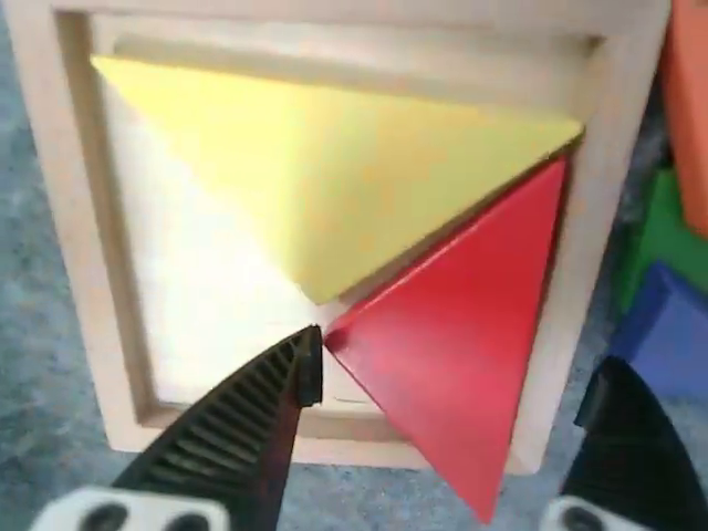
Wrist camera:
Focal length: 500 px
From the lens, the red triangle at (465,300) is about 11.5cm away.
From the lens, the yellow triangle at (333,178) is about 10.8cm away.
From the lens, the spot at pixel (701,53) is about 9.3cm away.
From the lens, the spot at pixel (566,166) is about 10.7cm away.
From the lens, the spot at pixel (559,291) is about 11.5cm away.
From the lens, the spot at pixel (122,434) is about 14.6cm away.
